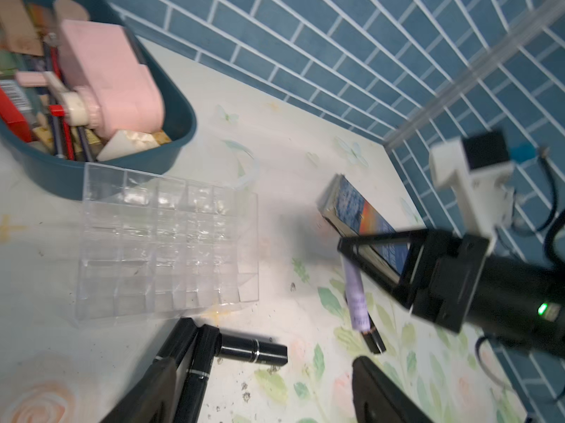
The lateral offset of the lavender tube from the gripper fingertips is 3 inches right.
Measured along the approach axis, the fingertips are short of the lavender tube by 4 inches.
